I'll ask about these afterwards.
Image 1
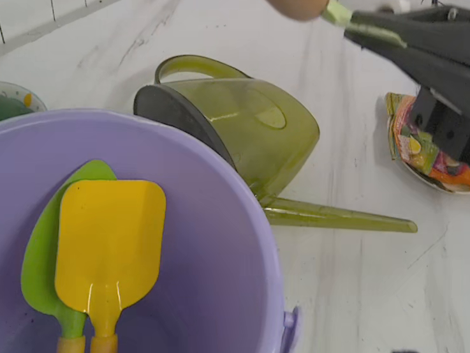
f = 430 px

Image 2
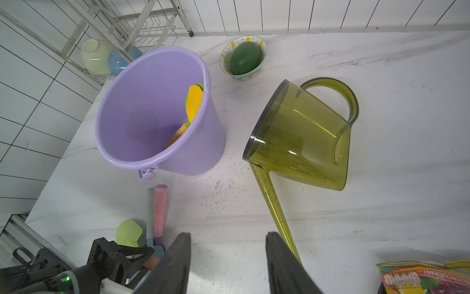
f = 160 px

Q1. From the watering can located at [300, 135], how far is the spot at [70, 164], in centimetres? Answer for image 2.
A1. about 67.2 centimeters

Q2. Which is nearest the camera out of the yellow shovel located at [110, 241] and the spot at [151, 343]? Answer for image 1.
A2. the yellow shovel located at [110, 241]

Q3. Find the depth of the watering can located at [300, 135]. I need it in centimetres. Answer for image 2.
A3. about 26.5 centimeters

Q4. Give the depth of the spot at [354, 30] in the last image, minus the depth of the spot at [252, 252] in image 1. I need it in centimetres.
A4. 17.9 centimeters

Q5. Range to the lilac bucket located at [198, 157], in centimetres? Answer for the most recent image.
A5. about 29.5 centimeters

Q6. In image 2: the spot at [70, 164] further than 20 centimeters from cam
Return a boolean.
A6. true

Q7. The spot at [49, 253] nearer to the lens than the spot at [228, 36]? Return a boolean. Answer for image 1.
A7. true

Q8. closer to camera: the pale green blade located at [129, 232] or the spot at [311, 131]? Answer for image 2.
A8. the spot at [311, 131]

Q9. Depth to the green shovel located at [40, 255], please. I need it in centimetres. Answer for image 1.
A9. about 26.0 centimeters

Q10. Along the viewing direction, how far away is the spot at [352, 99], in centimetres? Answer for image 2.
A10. about 30.5 centimeters

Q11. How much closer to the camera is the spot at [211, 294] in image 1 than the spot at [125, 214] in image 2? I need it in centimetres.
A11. 12.4 centimeters

